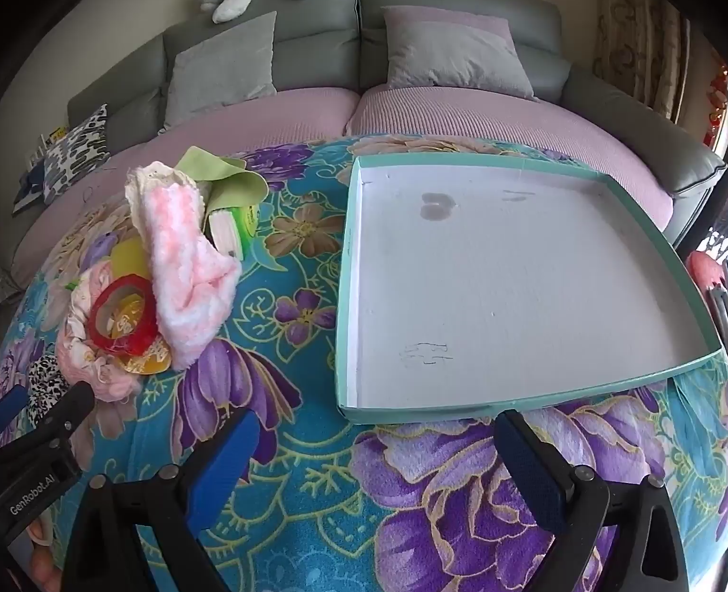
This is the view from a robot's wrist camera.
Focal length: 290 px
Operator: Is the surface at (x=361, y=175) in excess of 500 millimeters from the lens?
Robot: no
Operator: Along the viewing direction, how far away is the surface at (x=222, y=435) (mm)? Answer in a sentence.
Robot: The camera is separated from the surface at (x=222, y=435) by 78 millimeters.
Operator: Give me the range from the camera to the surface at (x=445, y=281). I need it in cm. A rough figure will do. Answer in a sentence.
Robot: The camera is separated from the surface at (x=445, y=281) by 19 centimeters.
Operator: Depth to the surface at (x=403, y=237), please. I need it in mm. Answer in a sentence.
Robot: The range from the camera to the surface at (x=403, y=237) is 219 millimeters.
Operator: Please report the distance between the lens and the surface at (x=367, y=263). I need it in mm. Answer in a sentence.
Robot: The surface at (x=367, y=263) has a depth from the camera of 206 millimeters.
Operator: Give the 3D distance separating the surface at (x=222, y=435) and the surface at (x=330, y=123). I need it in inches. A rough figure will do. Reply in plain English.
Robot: Straight-line distance, the surface at (x=222, y=435) to the surface at (x=330, y=123): 22 inches.
